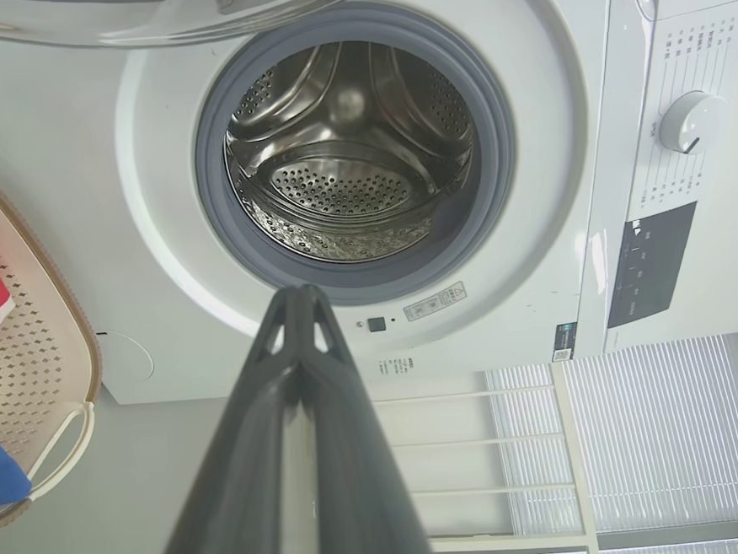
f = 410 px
Looking at this photo, what's the depth of the spot at <594, 13>? -> 0.364 m.
Could you work out the distance between the spot at <583, 160> and the spot at <594, 13>? -> 0.132 m.
Is the spot at <583, 160> at less than 0.9 m from the camera? Yes or no? -> Yes.
which is nearer, the spot at <510, 10> or the spot at <688, 164> -> The spot at <510, 10>.
Can you estimate how far the spot at <664, 65> is from the spot at <560, 180>? -> 0.130 m.
From this vantage point, how far off is the spot at <467, 107>? -> 0.428 m.
